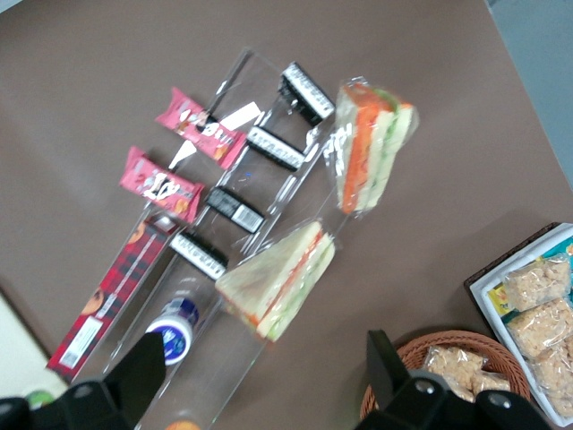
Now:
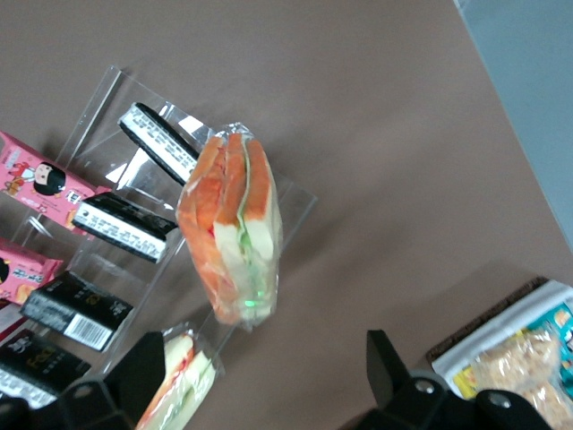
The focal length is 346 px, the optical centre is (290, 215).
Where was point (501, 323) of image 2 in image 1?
[525, 253]
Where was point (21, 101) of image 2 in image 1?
[174, 72]
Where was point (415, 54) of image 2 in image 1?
[459, 47]
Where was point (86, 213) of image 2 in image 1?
[255, 134]
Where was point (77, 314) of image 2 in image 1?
[241, 205]
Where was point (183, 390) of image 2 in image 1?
[320, 252]
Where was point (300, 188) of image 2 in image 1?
hidden
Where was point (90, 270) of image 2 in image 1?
hidden
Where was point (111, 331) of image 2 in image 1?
[262, 220]
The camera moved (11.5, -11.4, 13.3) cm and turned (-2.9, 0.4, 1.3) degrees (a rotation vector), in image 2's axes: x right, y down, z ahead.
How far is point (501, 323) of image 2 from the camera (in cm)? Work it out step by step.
In image 1: (525, 253)
Lens distortion: small
With the camera's turn undone = (525, 253) rotated by (2.9, -0.4, -1.3) degrees = (521, 230)
Parallax in y = 230 - 323 = -93 px
Pixels from centre = 230 - 215 = 15 px
Depth = (focal length * move down - pixels from centre * move ahead) / parallax = (346 * (-11.4) - 15 * 13.3) / (-93) = (-3944.4 - 199.5) / (-93) = -4143.9 / (-93) = 44.6 cm
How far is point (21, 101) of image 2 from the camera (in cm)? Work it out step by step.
In image 1: (174, 72)
Lens distortion: small
With the camera's turn undone = (174, 72) rotated by (2.9, -0.4, -1.3) degrees = (165, 53)
Parallax in x = 165 - 21 = 144 px
Pixels from centre = 165 - 290 = -125 px
Depth = (focal length * move right - pixels from centre * move ahead) / parallax = (346 * 11.5 - (-125) * 13.3) / 144 = (3979 - (-1662.5)) / 144 = 5641.5 / 144 = 39.2 cm
